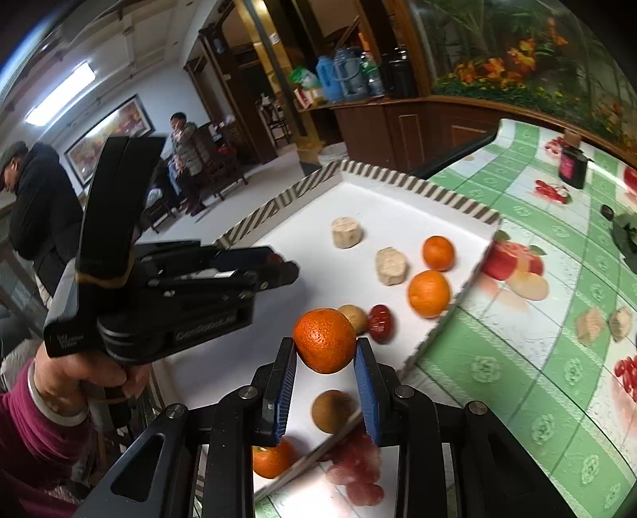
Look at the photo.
Should the kiwi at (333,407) go down or up in the frame in order to reach the round tan fruit at (361,320)?
up
In this gripper camera view, is the orange at (323,335) too wide to fit between fingers that open to 7cm?
No.
Using the wrist camera's axes, express the position of the kiwi at (333,407) relative to the orange at (323,335) as left/right, up/down and forward/back distances. Use cm. Roughly is fine. Use signs: + is right and down and forward.
[+1, +5, +2]
Would you say the orange at (323,335) is closer to the viewer than the round tan fruit at (361,320), or farther from the viewer?
closer
